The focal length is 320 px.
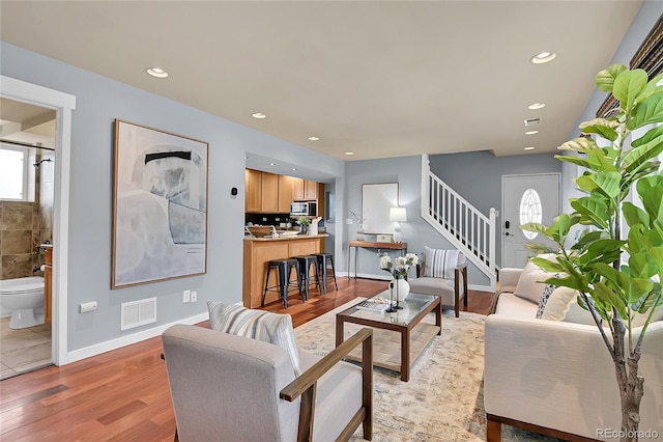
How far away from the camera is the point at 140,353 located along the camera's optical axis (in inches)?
115

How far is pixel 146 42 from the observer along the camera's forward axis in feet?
7.51

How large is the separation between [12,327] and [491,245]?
6.56m

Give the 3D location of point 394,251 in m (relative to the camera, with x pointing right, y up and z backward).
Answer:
(1.26, -0.62, -6.51)

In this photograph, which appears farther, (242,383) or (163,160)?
(163,160)

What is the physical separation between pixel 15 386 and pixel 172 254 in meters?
1.49

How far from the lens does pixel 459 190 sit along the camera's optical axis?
7.01 meters

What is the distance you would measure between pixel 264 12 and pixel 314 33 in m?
0.36

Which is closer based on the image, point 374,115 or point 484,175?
point 374,115

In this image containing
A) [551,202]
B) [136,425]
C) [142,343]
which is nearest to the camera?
[136,425]

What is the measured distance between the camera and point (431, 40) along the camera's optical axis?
7.32 feet

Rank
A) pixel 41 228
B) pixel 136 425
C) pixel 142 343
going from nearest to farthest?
pixel 136 425 < pixel 142 343 < pixel 41 228

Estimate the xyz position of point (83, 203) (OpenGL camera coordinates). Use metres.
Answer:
(-2.12, 0.15, -2.76)

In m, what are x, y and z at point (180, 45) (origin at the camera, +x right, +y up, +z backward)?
(-1.08, 1.26, -2.32)

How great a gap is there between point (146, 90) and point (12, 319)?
2.92m

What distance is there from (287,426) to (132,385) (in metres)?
1.79

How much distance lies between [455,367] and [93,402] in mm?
2643

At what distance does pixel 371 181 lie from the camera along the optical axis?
680cm

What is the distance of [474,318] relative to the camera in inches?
157

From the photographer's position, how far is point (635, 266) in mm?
1147

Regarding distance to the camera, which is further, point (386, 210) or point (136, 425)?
point (386, 210)

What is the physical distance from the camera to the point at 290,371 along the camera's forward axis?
3.90 ft

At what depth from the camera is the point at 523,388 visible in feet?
5.55
